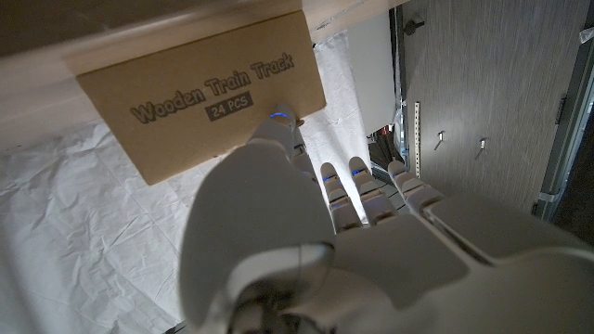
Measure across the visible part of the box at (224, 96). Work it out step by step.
True span ≈ 13.9 cm
Edges: (112, 130), (316, 69)
Span in the image = √((316 − 112)² + (130 − 69)²) = 213 px
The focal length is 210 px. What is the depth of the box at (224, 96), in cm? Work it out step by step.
Depth = focal length × true span ÷ span in the image = 210 × 13.9 ÷ 213 = 13.7 cm
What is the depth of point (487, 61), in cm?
118.7
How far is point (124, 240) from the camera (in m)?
0.759
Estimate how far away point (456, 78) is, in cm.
137.4
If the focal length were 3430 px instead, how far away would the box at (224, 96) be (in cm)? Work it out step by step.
Depth = focal length × true span ÷ span in the image = 3430 × 13.9 ÷ 213 = 223.8 cm
